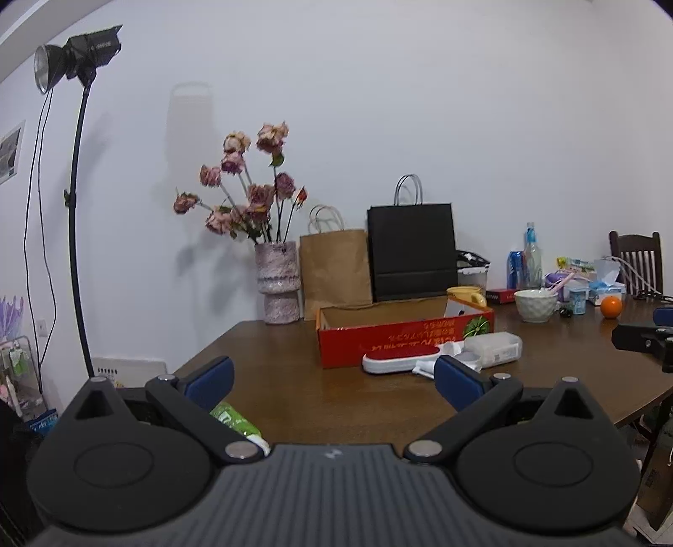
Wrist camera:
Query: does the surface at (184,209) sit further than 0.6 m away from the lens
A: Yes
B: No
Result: A
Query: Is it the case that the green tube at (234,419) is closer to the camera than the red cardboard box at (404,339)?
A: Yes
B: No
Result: A
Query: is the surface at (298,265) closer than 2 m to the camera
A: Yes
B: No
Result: A
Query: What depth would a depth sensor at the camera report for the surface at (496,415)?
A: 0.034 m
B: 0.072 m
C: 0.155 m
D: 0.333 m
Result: B
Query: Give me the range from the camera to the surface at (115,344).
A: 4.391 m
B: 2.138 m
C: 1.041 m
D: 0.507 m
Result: C
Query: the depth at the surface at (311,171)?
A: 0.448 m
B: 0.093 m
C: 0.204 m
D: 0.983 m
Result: D
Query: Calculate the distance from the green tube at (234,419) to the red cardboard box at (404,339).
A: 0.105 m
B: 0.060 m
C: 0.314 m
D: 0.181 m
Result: C
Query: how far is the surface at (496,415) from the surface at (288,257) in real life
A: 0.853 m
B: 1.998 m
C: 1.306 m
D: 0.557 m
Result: A
